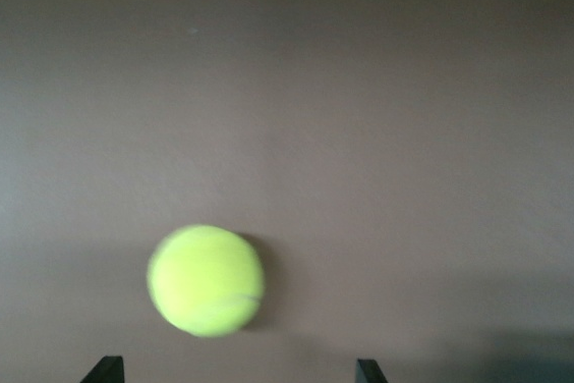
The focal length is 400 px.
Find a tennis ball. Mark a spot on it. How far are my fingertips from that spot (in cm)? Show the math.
Where the fingertips would meet: pixel (243, 368), depth ≈ 16.4 cm
Tennis ball: pixel (204, 271), depth ≈ 23.2 cm
Ahead = object depth - fingertip depth = 23.2 - 16.4 = 6.8 cm
Right of the fingertips ≈ -2.8 cm
Down from the fingertips ≈ -3.2 cm
Distance = √(ahead² + right² + down²) = √(6.8² + (-2.8)² + (-3.2)²) = 8.0 cm
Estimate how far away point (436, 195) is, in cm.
25.0
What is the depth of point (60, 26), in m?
0.31
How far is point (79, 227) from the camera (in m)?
0.31
